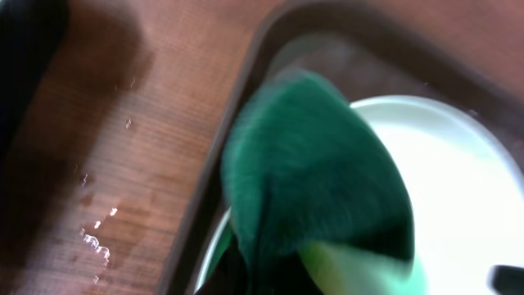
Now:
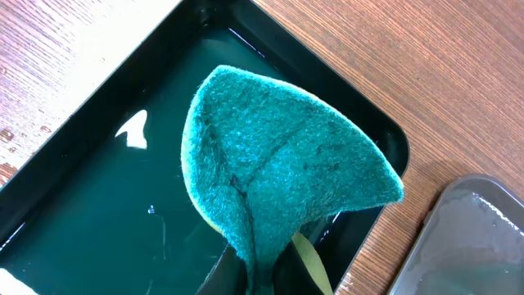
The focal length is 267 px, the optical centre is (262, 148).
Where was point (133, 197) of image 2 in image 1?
out of view
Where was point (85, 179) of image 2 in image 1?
out of view
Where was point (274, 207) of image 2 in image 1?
moved
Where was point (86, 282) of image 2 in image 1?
out of view
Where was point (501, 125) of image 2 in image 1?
out of view
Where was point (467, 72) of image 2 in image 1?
out of view
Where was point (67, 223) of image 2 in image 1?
out of view
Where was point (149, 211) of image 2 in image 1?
out of view
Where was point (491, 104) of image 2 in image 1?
out of view
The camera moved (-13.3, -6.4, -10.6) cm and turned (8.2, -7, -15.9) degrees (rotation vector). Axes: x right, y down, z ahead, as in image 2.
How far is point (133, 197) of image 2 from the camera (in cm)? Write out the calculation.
Match in image 1: out of view, so can't triangulate
Depth ~ 18.3 cm
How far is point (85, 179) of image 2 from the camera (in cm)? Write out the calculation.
Match in image 1: out of view, so can't triangulate
Depth ~ 17.7 cm
